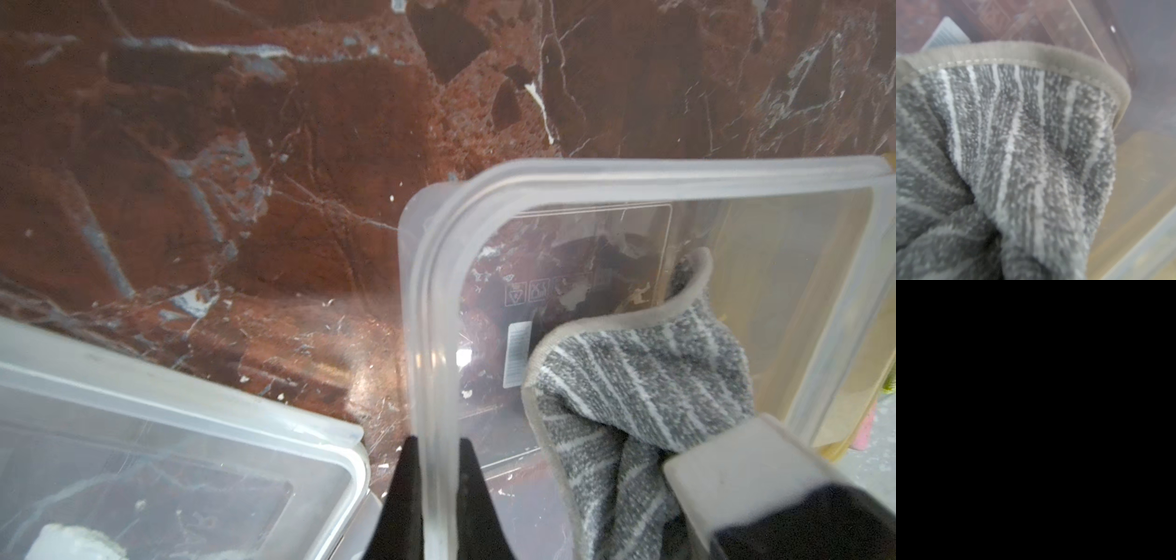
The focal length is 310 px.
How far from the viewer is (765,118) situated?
7.80 inches

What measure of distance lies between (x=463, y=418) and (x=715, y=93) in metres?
0.221

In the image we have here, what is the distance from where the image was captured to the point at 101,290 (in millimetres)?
99

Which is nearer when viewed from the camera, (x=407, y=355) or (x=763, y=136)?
(x=407, y=355)

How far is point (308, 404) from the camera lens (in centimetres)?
13.4

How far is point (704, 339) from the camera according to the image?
131mm

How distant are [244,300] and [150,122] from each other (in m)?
0.057

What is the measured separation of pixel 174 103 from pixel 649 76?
20.0 cm

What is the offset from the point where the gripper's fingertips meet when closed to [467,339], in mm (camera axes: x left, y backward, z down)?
(-10, -61, -22)

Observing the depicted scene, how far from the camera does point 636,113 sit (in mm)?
159

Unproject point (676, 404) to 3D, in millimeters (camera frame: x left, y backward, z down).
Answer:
(-97, -132, 50)

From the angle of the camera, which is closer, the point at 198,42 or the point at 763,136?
the point at 198,42

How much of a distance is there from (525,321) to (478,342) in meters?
0.028

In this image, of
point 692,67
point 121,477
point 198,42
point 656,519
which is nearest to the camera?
point 198,42

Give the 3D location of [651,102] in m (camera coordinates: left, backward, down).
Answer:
(-0.106, -0.161, -0.085)

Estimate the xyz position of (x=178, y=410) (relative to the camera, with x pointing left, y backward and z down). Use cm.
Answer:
(9.9, -11.5, 4.6)

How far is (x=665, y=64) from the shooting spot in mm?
158

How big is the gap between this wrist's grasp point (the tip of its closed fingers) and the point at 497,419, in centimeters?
9.2

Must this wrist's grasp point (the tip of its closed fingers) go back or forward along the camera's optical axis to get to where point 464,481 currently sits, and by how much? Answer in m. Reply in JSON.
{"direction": "back", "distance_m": 0.020}

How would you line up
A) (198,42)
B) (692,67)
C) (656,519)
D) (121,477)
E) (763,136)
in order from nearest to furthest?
(198,42) → (121,477) → (656,519) → (692,67) → (763,136)

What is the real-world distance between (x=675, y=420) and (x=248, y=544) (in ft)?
0.632

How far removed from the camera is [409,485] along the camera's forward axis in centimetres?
7.4

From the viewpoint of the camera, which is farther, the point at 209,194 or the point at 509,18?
the point at 509,18

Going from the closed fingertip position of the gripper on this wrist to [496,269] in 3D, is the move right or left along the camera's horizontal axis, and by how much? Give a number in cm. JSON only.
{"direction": "right", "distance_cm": 2.4}

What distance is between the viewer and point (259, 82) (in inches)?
3.95

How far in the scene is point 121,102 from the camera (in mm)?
90

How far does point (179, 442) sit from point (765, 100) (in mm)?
348
